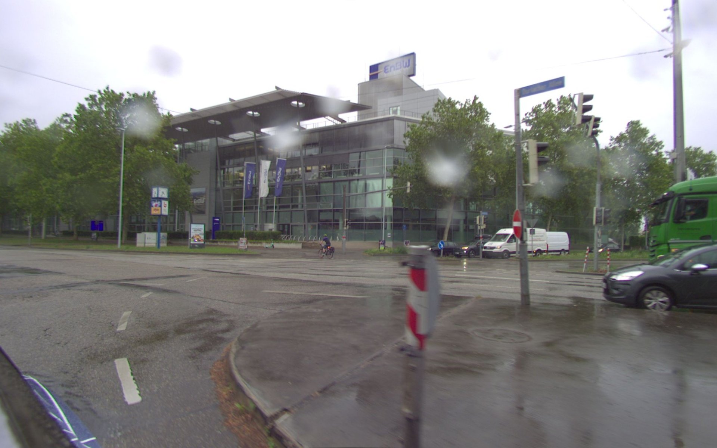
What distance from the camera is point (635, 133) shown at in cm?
4915

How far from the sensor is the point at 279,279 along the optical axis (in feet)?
39.5

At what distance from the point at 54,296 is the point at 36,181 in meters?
51.9

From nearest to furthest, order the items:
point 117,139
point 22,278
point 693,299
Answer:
point 693,299 → point 22,278 → point 117,139

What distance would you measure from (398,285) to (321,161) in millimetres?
44046

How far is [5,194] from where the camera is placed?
6053 cm

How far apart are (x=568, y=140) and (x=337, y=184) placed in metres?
36.2

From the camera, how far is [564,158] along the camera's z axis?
141 feet

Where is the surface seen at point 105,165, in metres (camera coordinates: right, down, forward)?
(-25.62, -5.72, 38.55)

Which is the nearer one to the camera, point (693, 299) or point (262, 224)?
point (693, 299)

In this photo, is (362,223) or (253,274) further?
(362,223)

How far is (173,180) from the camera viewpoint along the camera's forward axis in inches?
1704

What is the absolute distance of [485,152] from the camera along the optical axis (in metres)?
34.1

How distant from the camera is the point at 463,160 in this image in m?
36.1

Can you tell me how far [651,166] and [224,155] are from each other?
64.7m

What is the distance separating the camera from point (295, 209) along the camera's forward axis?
56681 millimetres

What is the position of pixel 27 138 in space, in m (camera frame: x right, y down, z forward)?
(-38.90, -9.80, 44.59)

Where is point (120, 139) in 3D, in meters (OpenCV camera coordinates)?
(-24.50, -8.48, 39.22)

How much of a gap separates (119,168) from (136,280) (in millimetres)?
32266

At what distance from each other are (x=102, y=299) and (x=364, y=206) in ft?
142

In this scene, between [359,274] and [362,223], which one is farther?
[362,223]

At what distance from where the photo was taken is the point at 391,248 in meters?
39.7

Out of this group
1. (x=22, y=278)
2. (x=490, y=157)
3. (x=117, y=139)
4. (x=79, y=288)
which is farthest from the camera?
(x=117, y=139)
